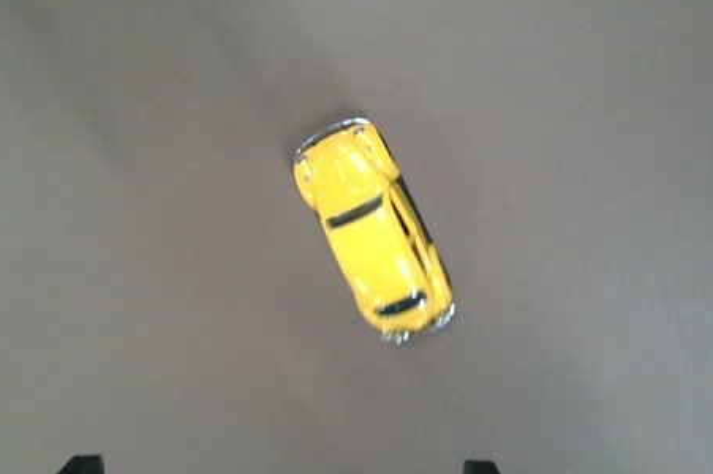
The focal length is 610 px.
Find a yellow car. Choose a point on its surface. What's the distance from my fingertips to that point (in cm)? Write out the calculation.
Where the fingertips would meet: pixel (289, 473), depth ~ 16.4 cm
Yellow car: pixel (348, 177), depth ~ 28.6 cm
Forward = object depth - fingertip depth = 28.6 - 16.4 = 12.2 cm
Right of the fingertips ~ 2.0 cm
Down from the fingertips ~ -9.4 cm
Straight-line distance = sqrt(forward**2 + right**2 + down**2) = sqrt(12.2**2 + 2.0**2 + (-9.4)**2) = 15.5 cm
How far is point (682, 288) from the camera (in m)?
0.293
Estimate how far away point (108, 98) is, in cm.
32.1
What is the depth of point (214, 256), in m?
0.333
